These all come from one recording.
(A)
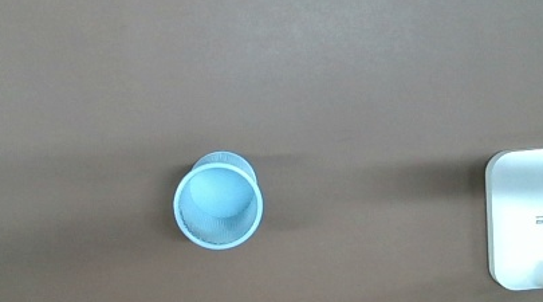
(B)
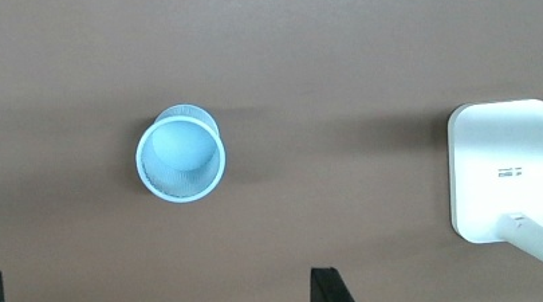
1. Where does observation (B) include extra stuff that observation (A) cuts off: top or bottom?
Bottom.
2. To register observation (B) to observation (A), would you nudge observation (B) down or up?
Down.
